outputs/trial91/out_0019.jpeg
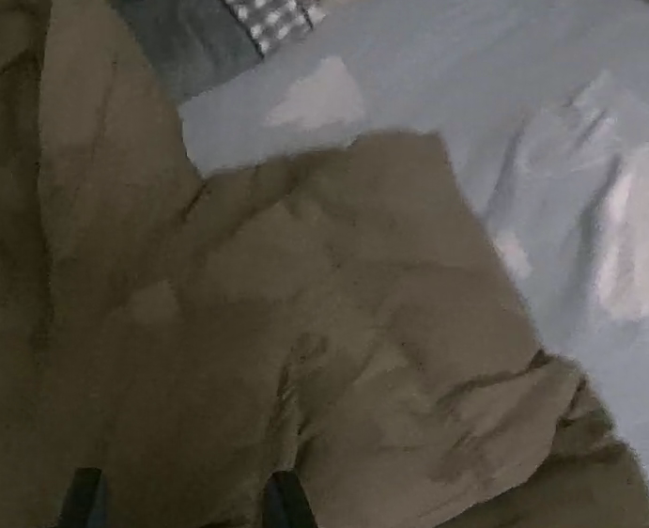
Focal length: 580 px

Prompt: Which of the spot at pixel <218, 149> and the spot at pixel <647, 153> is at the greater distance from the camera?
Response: The spot at pixel <218, 149>.

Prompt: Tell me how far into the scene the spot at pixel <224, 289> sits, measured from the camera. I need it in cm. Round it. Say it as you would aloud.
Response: Twenty-seven centimetres.

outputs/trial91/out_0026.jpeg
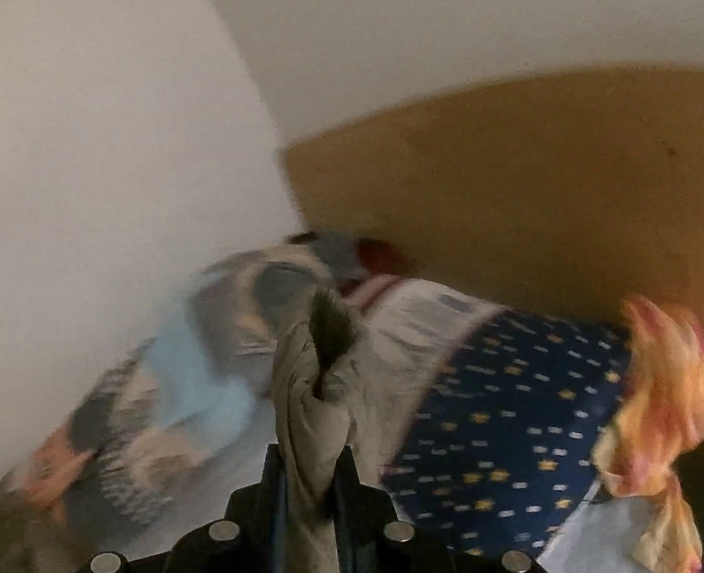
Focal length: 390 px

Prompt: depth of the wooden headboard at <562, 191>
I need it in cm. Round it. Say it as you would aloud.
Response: Forty-one centimetres.

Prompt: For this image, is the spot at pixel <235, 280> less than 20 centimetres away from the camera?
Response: No.

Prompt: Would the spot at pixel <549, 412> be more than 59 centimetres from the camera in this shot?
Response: No.

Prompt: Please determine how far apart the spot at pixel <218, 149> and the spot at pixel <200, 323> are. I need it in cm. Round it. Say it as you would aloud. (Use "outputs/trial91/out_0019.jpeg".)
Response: Twenty-four centimetres.

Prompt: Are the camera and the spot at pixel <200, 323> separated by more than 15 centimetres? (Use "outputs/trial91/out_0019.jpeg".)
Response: Yes.

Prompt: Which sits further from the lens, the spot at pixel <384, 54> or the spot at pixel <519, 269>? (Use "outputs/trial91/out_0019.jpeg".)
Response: The spot at pixel <384, 54>.

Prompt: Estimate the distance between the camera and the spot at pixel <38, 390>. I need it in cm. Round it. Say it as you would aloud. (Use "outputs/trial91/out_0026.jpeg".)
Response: Seventy-nine centimetres.

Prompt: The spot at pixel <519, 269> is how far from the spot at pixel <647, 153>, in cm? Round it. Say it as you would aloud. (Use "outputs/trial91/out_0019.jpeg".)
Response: Thirteen centimetres.

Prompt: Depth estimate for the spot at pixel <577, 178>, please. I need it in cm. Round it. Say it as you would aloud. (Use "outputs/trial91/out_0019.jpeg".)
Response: Thirty-three centimetres.

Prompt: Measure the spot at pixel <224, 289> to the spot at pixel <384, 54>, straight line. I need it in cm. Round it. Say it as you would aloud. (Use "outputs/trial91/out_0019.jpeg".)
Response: Thirty-one centimetres.

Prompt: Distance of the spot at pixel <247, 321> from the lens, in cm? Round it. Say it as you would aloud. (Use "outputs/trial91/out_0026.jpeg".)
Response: Sixty-four centimetres.

